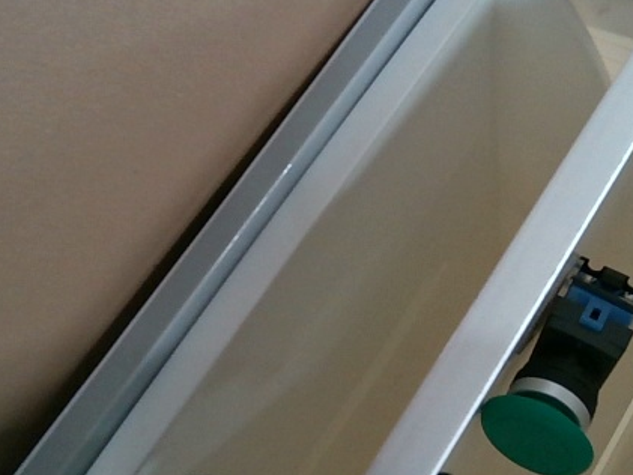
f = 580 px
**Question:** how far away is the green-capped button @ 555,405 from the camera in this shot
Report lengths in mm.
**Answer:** 195mm

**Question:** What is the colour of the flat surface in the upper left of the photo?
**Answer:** The flat surface in the upper left is brown.

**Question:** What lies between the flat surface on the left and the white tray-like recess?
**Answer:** A shiny grey rail lies between them.

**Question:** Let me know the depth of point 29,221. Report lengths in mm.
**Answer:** 123mm

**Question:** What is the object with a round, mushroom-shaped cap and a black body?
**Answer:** It is a push button switch.

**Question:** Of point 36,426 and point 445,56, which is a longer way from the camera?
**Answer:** point 445,56

